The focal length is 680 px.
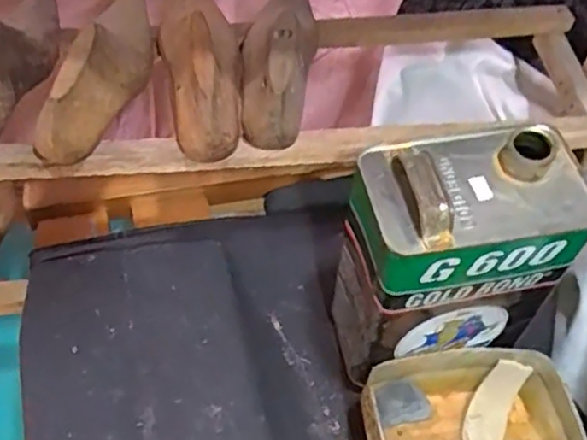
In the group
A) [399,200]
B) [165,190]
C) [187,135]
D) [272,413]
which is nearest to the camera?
[399,200]

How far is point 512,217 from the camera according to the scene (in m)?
0.516

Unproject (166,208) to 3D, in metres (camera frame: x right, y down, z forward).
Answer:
(-0.156, -0.013, 0.828)

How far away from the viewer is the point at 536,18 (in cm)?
79.9

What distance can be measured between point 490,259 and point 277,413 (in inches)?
10.30

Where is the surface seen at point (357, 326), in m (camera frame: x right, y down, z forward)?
(0.059, 0.099, 0.629)

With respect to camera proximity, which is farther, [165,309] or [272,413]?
[165,309]

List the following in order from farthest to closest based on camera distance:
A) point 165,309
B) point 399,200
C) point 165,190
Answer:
point 165,190
point 165,309
point 399,200

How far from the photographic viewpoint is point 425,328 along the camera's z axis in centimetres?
58.8

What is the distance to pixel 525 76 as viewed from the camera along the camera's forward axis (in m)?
0.937

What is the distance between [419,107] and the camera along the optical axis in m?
0.876

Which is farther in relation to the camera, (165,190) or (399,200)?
(165,190)

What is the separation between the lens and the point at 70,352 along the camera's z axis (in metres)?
0.667

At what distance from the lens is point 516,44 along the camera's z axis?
2.972 ft

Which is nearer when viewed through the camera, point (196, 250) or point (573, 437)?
point (573, 437)

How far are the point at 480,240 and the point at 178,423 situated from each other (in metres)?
0.330

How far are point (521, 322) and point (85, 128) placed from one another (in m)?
0.428

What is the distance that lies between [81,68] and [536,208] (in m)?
0.384

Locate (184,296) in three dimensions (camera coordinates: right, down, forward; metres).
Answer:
(-0.116, 0.082, 0.722)

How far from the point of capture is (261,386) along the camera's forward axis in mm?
657

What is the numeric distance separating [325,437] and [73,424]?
24.2 cm

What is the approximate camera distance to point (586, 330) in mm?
863

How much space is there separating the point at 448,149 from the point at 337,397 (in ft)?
0.943
